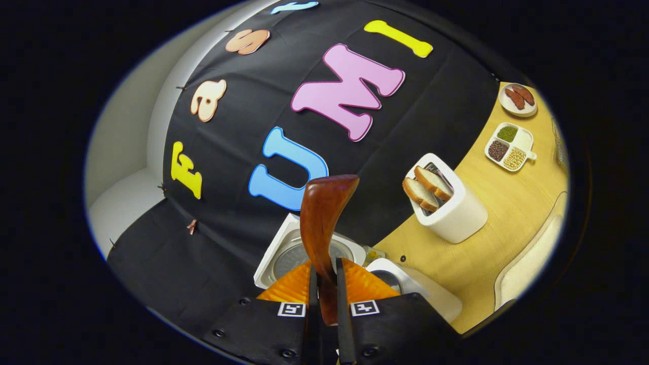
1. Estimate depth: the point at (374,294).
0.073m
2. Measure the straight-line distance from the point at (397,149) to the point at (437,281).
0.495m
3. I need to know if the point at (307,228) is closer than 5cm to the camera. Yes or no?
No
